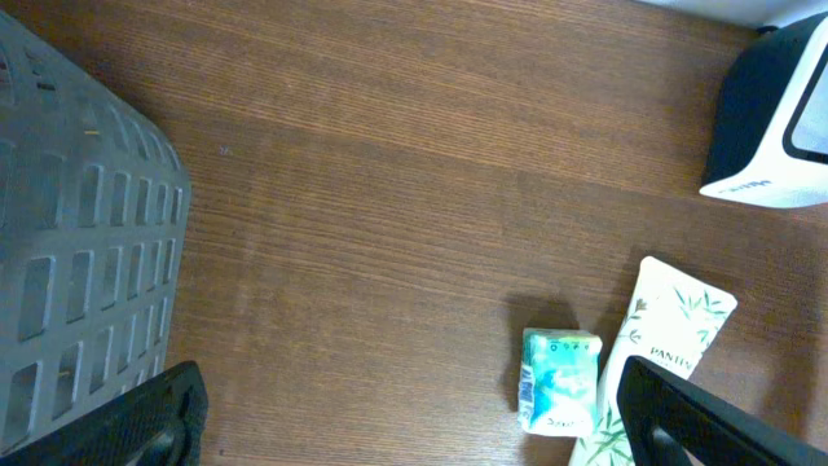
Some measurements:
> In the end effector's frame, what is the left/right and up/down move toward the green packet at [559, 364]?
Right 103 mm, down 143 mm
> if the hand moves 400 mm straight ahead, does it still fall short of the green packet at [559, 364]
Nope
